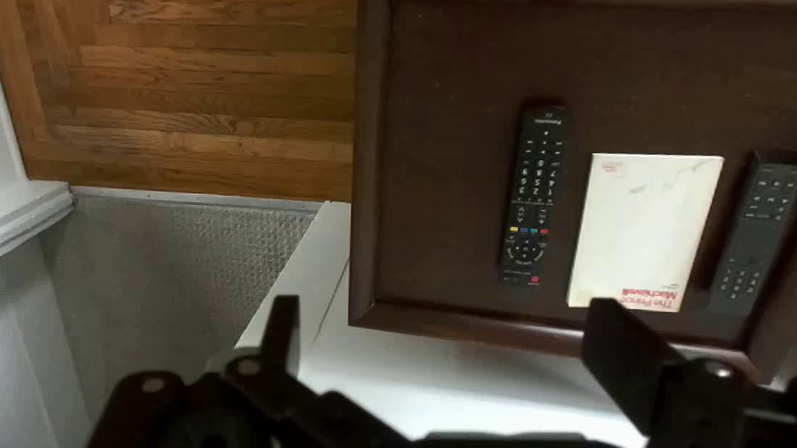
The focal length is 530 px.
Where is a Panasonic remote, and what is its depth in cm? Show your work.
Pixel: (531, 195)
Edge pixels: (519, 284), (546, 103)
Size in pixels = √((546 − 519)² + (284 − 103)²) = 183 px
Physical size ≈ 20.8 cm
Distance from the camera = focal length × physical size ÷ size in pixels = 530 × 20.8 ÷ 183 = 60.2 cm
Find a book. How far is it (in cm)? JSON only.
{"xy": [647, 228], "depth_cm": 58.0}
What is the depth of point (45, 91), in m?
1.48
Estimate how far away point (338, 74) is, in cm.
129.1
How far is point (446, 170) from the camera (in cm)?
61.4
